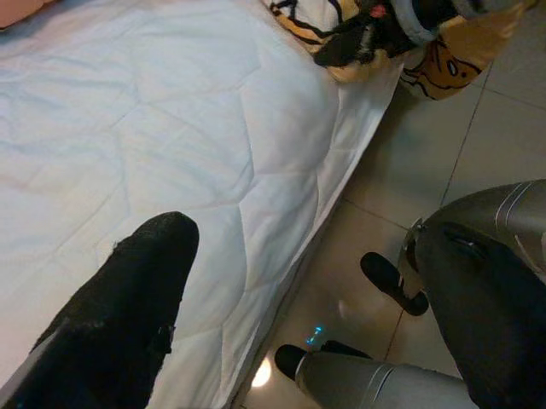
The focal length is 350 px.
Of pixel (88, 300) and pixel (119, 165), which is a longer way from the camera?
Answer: pixel (119, 165)
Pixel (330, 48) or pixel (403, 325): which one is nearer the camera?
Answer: pixel (330, 48)
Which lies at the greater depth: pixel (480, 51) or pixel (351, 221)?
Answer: pixel (351, 221)
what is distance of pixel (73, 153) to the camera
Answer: 31.1 centimeters
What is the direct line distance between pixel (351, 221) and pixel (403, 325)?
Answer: 27.1 centimeters
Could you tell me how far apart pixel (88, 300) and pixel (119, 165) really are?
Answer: 27.1 centimeters
